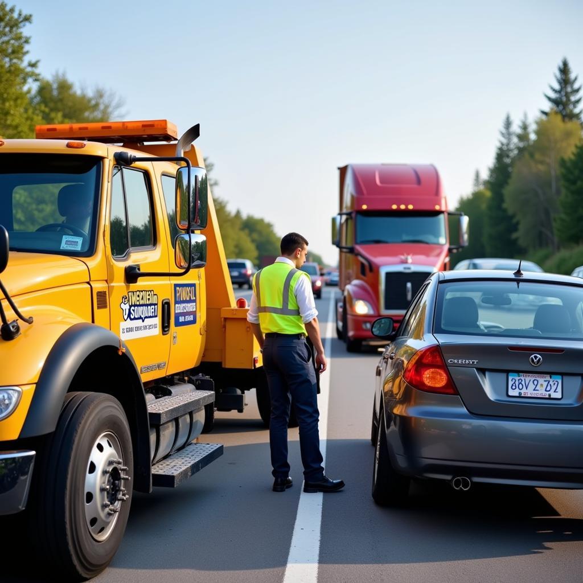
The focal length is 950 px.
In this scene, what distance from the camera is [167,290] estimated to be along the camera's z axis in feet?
21.8

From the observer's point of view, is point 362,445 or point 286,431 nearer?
point 286,431

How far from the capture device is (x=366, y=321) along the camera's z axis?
1845cm

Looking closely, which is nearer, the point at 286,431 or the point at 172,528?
the point at 172,528

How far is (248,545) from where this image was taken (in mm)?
5602

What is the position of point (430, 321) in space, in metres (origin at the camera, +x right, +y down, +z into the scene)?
(0.92, 0.20, 6.29)

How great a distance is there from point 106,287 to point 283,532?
1.87 m

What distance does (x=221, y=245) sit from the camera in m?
8.34

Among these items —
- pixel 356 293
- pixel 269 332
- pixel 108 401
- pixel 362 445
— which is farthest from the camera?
pixel 356 293

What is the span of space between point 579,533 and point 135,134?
171 inches

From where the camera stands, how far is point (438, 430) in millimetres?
5688

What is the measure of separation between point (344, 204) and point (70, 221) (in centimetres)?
1606

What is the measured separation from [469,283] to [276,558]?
2470 millimetres

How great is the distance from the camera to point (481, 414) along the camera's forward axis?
5.66 m

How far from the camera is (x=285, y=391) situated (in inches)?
281

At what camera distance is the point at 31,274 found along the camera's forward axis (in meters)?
4.88

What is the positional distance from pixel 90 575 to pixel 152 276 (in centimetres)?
203

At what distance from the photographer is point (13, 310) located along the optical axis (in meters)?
4.48

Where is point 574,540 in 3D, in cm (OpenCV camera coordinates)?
(173, 152, 582)

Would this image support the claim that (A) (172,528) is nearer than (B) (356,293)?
Yes

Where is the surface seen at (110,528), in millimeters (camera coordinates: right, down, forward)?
(-975, 1275, 5102)

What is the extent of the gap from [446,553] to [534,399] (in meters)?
1.05

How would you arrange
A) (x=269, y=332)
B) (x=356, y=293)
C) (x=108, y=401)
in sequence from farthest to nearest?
(x=356, y=293) → (x=269, y=332) → (x=108, y=401)
